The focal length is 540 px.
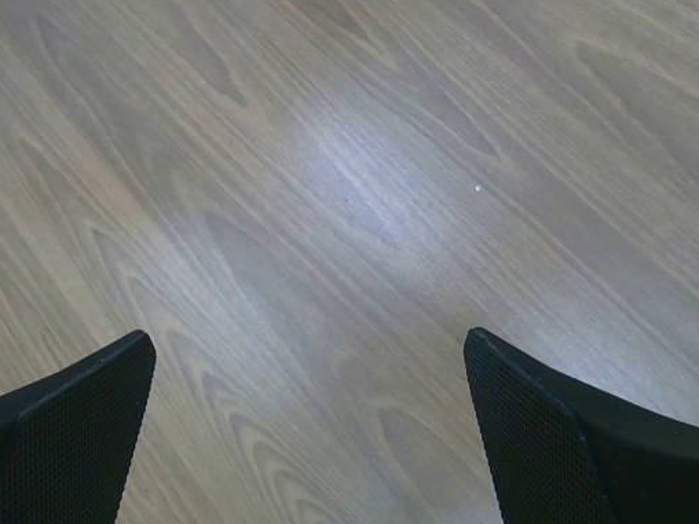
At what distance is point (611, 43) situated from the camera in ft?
0.96

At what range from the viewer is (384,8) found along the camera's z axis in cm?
32.6

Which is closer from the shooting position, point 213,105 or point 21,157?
point 213,105

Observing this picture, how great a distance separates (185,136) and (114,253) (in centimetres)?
8.9

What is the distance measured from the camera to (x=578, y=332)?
27.4 centimetres

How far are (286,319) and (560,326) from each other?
0.15m

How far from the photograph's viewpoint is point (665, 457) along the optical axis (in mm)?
64

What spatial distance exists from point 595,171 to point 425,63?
11.1 cm

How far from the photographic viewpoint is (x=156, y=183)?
346mm

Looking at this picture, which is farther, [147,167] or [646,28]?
[147,167]

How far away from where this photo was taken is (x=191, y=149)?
34.3cm

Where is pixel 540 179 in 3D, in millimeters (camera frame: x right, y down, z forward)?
(100, -44, 290)

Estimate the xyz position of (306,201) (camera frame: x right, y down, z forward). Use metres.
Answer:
(-0.026, -0.036, 0.319)

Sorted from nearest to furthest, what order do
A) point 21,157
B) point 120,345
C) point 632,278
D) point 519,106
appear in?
point 120,345
point 632,278
point 519,106
point 21,157

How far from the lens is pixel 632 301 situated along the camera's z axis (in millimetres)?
270

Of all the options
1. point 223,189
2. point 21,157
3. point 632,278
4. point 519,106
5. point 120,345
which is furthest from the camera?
point 21,157

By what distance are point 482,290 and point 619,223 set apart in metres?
0.08

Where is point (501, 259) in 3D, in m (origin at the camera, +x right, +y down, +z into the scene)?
(0.080, -0.001, 0.288)

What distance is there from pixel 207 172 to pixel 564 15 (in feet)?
0.74

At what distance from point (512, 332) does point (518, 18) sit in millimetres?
174

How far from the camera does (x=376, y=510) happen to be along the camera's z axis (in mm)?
283

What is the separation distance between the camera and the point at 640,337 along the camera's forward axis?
0.27m

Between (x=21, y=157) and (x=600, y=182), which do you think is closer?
(x=600, y=182)
